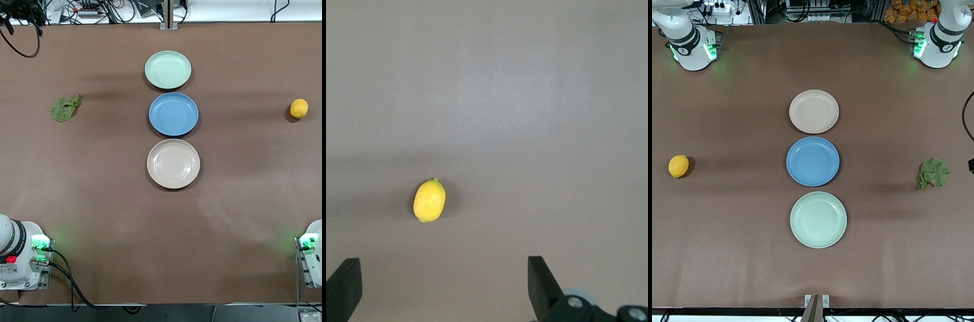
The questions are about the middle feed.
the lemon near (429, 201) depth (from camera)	55 cm
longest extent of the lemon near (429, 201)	9 cm
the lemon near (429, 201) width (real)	6 cm
